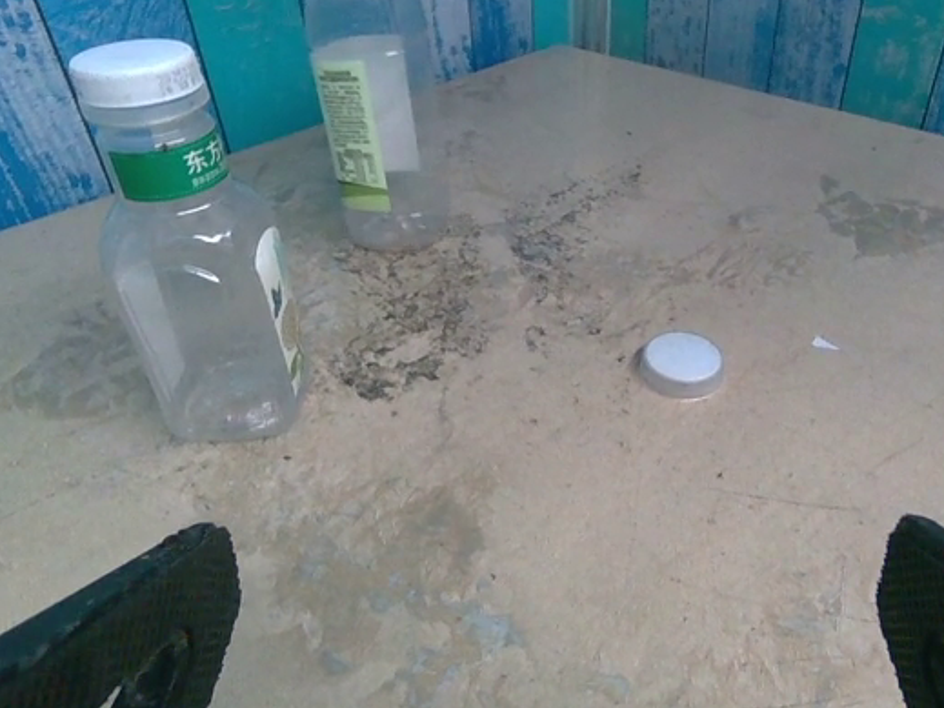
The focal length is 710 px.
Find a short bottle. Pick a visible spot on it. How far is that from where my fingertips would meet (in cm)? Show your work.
Where the fingertips would meet: at (557, 558), depth ≈ 9.5 cm
Short bottle: at (191, 248), depth ≈ 26.2 cm
Forward = object depth − fingertip depth = 26.2 − 9.5 = 16.7 cm
Right of the fingertips ≈ -13.4 cm
Down from the fingertips ≈ -5.7 cm
Distance = √(forward² + right² + down²) = √(16.7² + (-13.4)² + (-5.7)²) = 22.2 cm
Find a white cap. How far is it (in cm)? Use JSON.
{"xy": [135, 73], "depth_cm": 22.9}
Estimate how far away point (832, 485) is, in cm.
29.4
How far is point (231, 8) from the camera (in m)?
0.55
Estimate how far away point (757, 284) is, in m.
0.42
